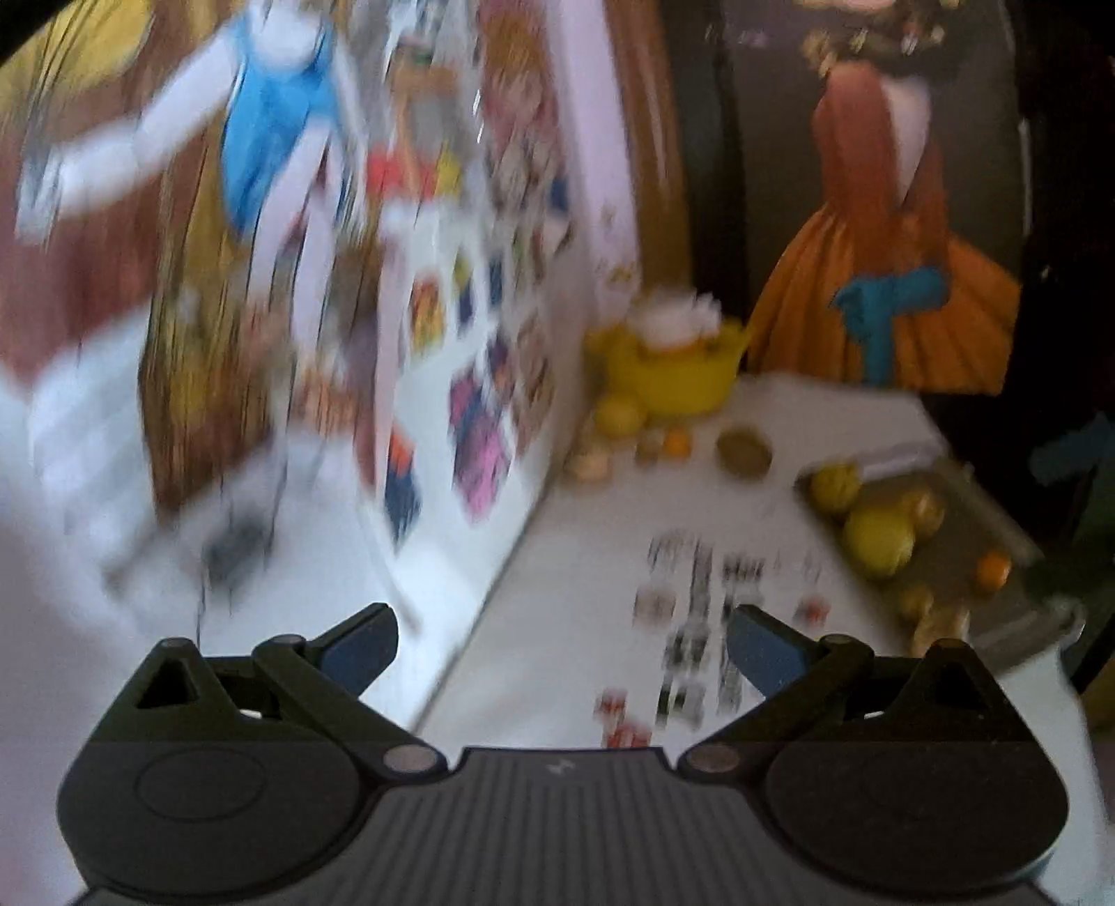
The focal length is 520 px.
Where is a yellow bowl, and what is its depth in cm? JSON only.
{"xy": [695, 382], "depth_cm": 59.5}
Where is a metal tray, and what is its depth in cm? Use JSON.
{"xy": [985, 523], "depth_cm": 38.6}
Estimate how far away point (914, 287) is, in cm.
75.4
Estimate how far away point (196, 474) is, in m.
0.16
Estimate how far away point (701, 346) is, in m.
0.62
